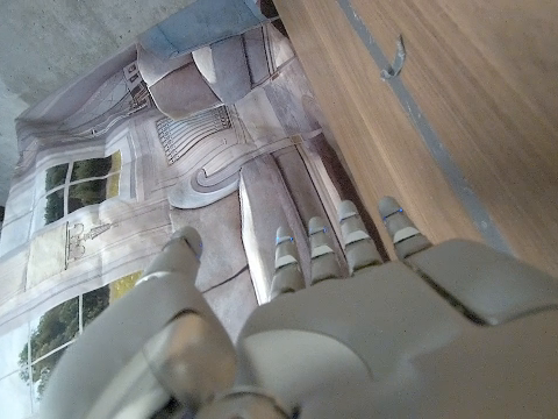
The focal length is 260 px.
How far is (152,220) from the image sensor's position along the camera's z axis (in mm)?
556

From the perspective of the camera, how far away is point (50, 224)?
0.585 meters

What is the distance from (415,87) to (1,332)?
2.635ft

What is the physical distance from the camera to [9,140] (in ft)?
3.322

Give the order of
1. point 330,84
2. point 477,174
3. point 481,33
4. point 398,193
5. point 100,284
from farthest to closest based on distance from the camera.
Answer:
point 100,284 → point 330,84 → point 398,193 → point 477,174 → point 481,33

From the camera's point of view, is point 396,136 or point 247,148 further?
point 247,148

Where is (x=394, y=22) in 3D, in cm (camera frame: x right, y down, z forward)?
(8.6, -12.8, 19.8)

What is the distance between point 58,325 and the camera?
47.8 centimetres

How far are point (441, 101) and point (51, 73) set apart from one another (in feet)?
3.844

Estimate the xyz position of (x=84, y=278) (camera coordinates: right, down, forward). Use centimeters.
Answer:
(-38.8, 12.7, 50.8)

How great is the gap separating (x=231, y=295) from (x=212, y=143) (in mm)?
316

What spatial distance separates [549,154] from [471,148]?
4.7 cm

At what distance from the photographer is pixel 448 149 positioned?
18.6cm

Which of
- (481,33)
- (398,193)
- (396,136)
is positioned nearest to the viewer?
(481,33)

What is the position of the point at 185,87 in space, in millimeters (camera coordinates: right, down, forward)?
(-256, -304, 710)

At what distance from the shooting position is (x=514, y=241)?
15.5 centimetres

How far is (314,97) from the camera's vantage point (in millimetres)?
590

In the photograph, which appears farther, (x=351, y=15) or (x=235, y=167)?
(x=235, y=167)

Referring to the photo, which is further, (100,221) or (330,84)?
(100,221)

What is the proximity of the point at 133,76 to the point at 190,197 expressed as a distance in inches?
17.67

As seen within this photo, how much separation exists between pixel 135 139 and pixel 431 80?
707 millimetres

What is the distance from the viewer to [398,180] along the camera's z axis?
290 mm

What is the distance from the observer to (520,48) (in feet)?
0.380
